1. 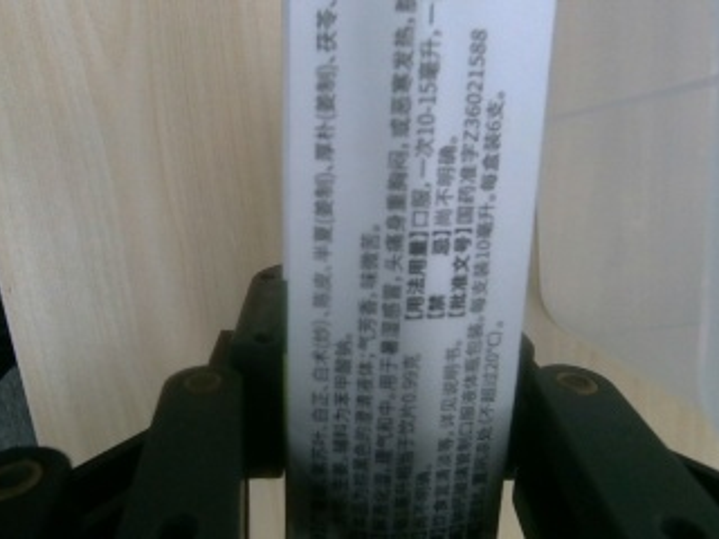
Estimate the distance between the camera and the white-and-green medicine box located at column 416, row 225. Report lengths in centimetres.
The depth is 6.1cm.
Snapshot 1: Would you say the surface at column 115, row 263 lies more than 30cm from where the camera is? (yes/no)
no
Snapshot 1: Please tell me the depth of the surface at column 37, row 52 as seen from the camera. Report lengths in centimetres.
It's 16.7cm away.
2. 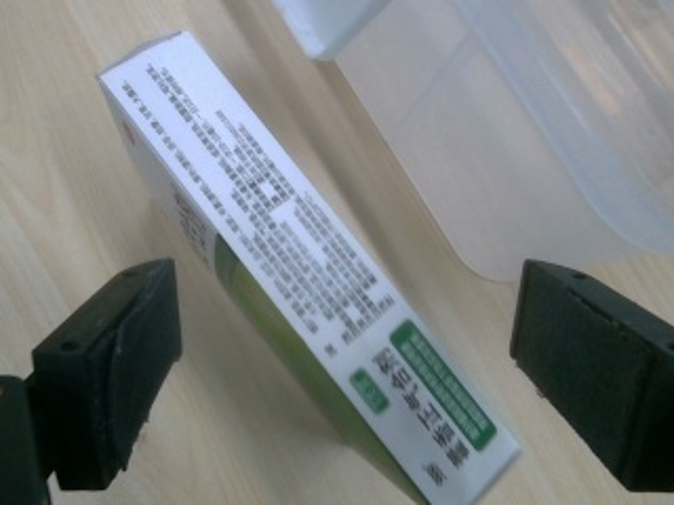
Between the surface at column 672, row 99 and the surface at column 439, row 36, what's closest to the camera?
It's the surface at column 439, row 36.
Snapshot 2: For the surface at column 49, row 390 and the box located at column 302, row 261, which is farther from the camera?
The box located at column 302, row 261, I'd say.
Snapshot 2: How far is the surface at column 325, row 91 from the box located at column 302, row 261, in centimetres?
Close to 14.7cm.
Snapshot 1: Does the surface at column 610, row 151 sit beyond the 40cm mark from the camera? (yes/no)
no
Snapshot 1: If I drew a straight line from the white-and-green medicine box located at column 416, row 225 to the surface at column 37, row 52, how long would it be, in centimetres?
~18.0cm
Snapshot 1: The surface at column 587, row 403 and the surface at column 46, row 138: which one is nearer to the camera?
That's the surface at column 587, row 403.
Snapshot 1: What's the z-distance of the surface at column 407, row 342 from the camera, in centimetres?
6.4cm from the camera.
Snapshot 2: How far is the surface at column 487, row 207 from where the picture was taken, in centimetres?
It's about 20.0cm away.
